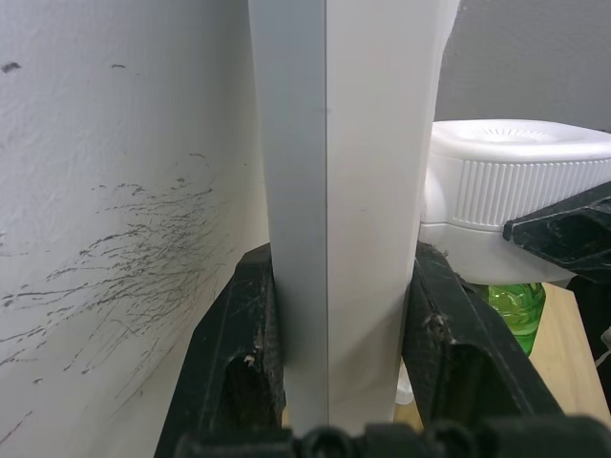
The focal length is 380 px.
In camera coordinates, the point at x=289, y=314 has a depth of 75 mm.
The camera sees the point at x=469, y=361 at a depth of 60 mm.
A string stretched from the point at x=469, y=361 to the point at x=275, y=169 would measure 44 mm.
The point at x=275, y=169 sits 62 mm from the camera.
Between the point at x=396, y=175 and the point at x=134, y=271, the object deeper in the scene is the point at x=134, y=271.
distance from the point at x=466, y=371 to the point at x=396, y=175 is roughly 34 mm
